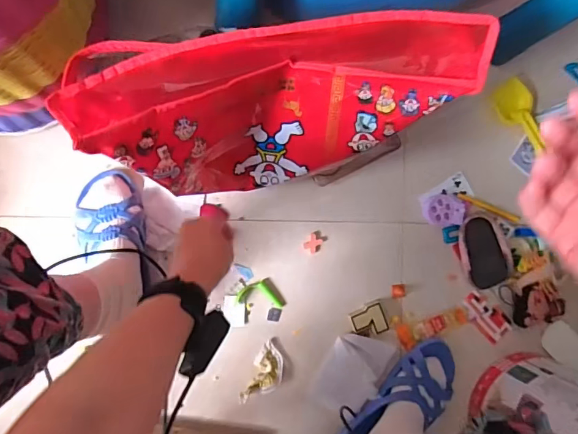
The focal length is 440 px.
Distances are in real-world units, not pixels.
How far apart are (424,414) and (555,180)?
1.847 feet

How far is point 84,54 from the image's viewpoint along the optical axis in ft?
1.534

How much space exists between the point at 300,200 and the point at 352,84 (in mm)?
238

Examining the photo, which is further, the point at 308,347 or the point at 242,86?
the point at 308,347

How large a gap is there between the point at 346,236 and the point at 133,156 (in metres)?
0.396

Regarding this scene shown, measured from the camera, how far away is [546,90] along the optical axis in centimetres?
100.0

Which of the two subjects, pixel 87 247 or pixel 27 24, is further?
pixel 87 247

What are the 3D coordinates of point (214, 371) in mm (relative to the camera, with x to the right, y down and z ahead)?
(-119, 246, 699)

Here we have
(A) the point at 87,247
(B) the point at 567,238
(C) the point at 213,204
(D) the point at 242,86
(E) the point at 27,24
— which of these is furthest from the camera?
(C) the point at 213,204

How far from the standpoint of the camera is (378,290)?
753 millimetres

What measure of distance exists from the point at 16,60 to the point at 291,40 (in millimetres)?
276

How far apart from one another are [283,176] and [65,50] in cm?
30.7

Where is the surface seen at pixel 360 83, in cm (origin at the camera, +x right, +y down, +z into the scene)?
(8.6, -16.0, 52.5)

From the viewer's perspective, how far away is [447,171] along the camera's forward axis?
0.774 m

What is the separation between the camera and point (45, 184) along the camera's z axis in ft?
2.319

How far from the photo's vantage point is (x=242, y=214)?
70.6 cm

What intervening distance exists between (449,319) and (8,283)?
649mm

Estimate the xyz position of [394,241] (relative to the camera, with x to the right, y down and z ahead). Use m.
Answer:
(0.181, 0.043, 0.756)

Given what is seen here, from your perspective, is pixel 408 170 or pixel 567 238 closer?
pixel 567 238

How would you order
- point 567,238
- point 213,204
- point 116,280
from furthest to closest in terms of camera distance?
point 213,204, point 116,280, point 567,238

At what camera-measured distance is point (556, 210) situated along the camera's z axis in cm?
28.0

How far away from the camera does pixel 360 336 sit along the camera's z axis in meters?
0.732

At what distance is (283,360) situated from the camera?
2.351 ft
